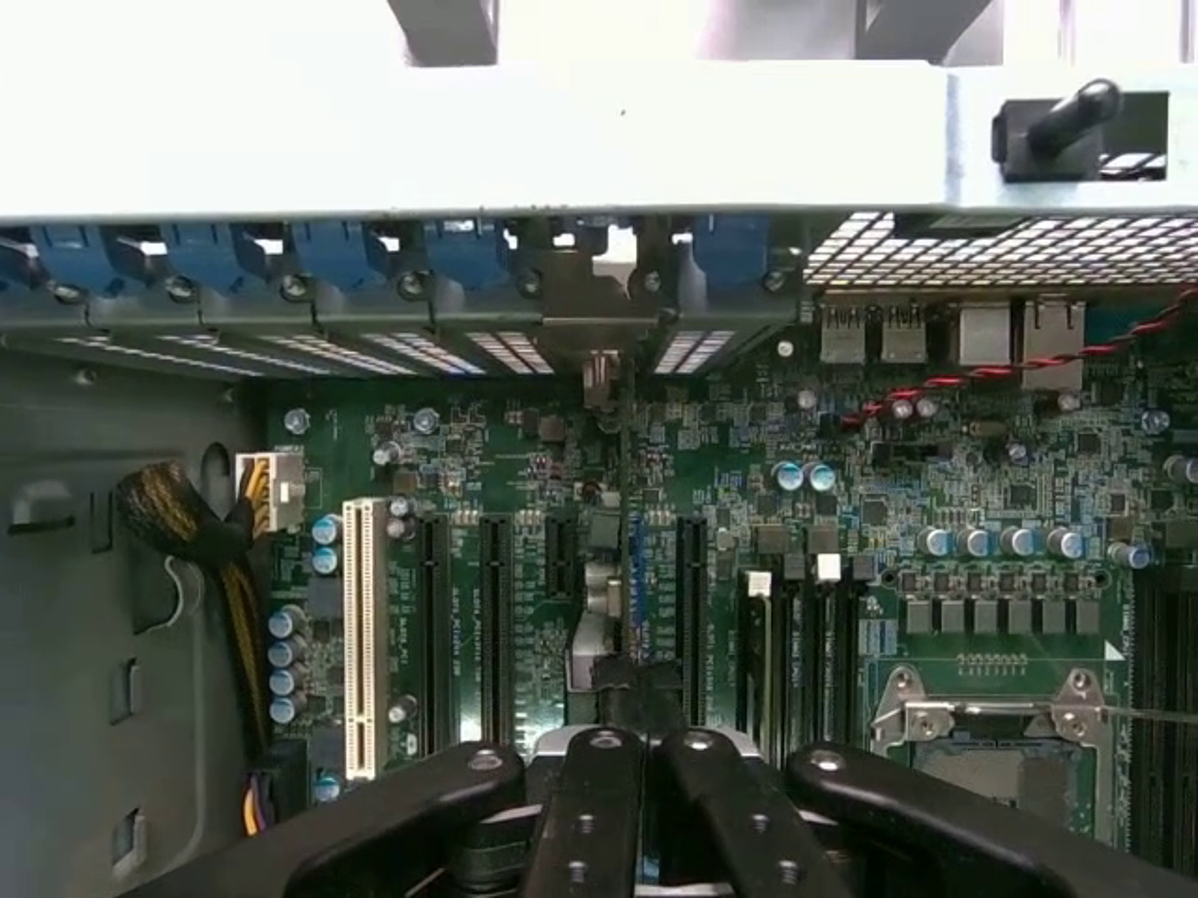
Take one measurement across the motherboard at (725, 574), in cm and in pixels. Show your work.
Actual span ≈ 27.3 cm
Edge pixels: (275, 549), (1134, 597)
Apparent span = √((1134 - 275)² + (597 - 549)²) = 860 px
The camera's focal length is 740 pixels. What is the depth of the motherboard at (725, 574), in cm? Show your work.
Depth = focal length · actual span / apparent span = 740 · 27.3 / 860 = 23.5 cm
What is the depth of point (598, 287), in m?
0.125
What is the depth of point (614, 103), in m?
0.083
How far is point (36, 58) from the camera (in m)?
0.083
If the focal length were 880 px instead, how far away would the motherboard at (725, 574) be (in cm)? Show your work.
Depth = focal length · actual span / apparent span = 880 · 27.3 / 860 = 27.9 cm
